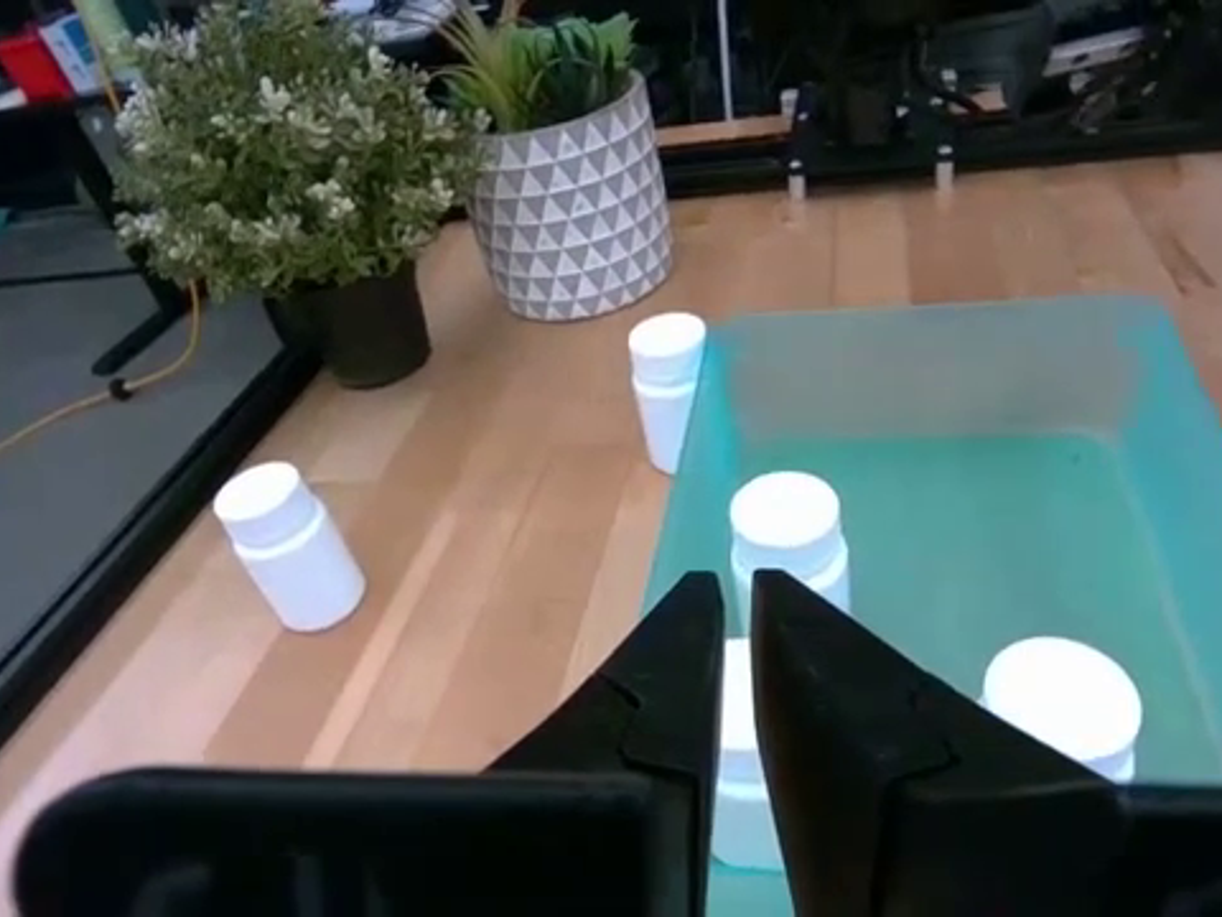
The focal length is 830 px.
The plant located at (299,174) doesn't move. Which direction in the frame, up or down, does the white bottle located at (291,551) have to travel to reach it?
Up.
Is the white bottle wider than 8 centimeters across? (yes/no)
No.
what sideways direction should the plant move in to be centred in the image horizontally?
Right.
